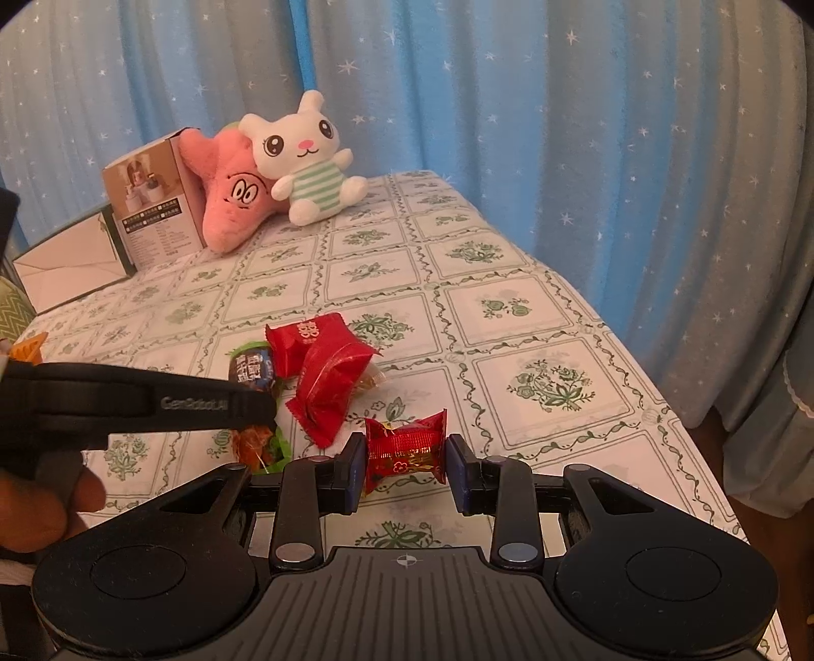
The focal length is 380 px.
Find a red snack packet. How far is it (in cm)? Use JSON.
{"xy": [335, 363], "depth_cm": 20.6}
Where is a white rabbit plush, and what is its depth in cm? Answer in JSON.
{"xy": [295, 152], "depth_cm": 42.0}
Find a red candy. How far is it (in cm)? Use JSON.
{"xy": [292, 340], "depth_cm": 24.8}
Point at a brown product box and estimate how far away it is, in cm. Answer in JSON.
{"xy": [156, 198], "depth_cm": 43.2}
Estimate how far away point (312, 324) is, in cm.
26.2
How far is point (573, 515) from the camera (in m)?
0.074
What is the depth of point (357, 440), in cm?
12.1
